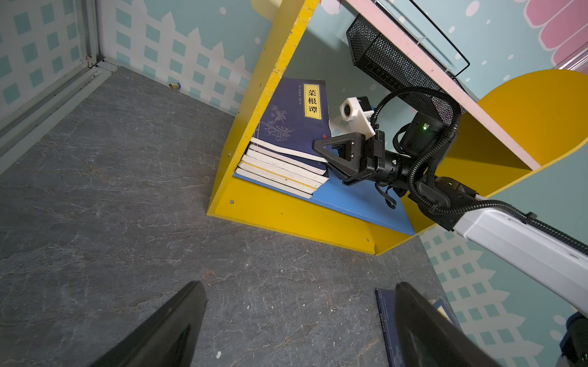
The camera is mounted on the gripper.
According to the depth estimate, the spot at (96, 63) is 51.8 centimeters from the camera.
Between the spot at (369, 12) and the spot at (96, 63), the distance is 67.3 centimeters.
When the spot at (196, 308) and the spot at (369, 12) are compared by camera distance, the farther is the spot at (369, 12).
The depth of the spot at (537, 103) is 41.2 centimeters.
